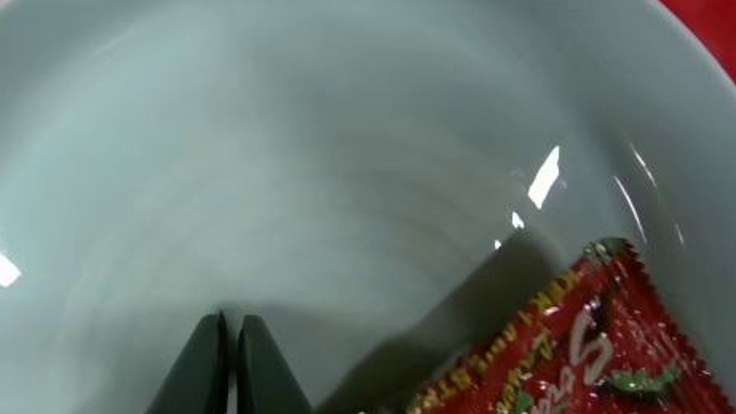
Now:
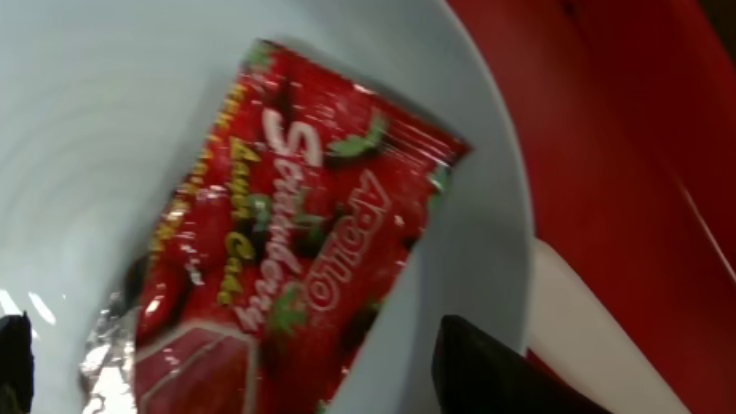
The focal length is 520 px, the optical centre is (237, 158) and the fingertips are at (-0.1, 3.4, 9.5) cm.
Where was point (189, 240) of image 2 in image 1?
out of view
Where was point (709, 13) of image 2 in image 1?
out of view
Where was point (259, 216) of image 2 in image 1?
out of view
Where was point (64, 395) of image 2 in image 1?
out of view
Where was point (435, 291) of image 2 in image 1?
out of view
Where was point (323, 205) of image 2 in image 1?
out of view
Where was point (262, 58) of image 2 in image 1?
[605, 253]
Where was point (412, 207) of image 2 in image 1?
out of view
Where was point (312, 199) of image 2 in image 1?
out of view
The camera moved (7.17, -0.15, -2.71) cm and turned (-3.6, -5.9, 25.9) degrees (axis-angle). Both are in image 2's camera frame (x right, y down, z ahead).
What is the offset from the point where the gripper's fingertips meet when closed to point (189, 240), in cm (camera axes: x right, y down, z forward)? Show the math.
In image 1: out of view, so can't triangulate
Depth by eye ≈ 11.8 cm
Right of the camera = (x - centre x) * depth / focal length = (189 - 237) * 11.8 / 520 = -1.1 cm
Down from the camera = (y - centre y) * depth / focal length = (240 - 158) * 11.8 / 520 = 1.9 cm
From the fingertips = (right, down, depth) - fingertips = (-1.1, 1.9, 11.8) - (-0.1, 3.4, 9.5) = (-1.0, -1.5, 2.3) cm
Is that point where the fingertips would close? no
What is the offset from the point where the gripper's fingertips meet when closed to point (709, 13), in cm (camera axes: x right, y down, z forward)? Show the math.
In image 1: out of view, so can't triangulate
Depth by eye ≈ 14.1 cm
Right of the camera ≈ 13.0 cm
Down from the camera ≈ -4.0 cm
From the fingertips = (right, down, depth) - fingertips = (13.0, -4.0, 14.1) - (-0.1, 3.4, 9.5) = (13.1, -7.4, 4.6) cm
Is that point where the fingertips would close? no
